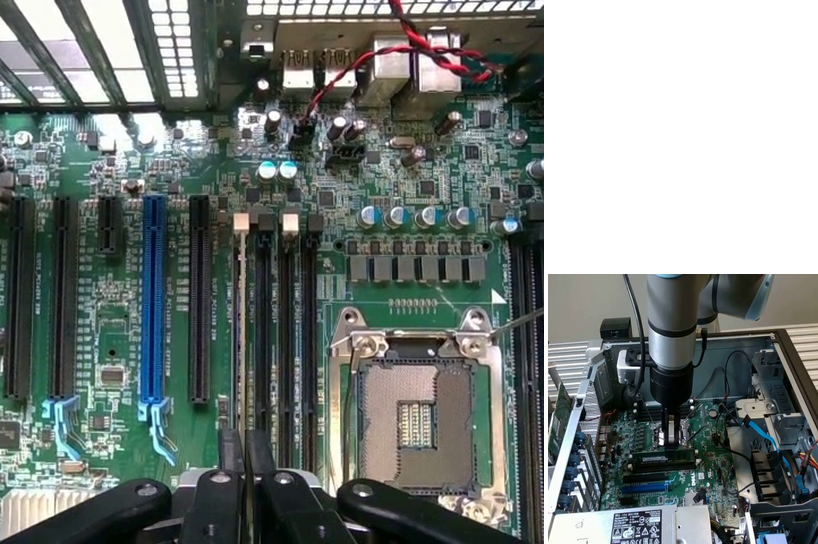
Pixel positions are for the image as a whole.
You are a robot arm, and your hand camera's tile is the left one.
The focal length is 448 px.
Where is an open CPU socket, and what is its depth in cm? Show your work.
Location: (413, 420)
Opposite edges: (330, 415), (506, 416)
Apparent span = √((506 - 330)² + (416 - 415)²) = 176 px
Actual span ≈ 7.7 cm
Depth = focal length × actual span / apparent span = 448 × 7.7 / 176 = 19.6 cm
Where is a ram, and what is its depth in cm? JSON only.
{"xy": [239, 340], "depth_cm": 19.9}
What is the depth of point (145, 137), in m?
0.208
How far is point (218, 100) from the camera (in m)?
0.205
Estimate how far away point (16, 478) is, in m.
0.200
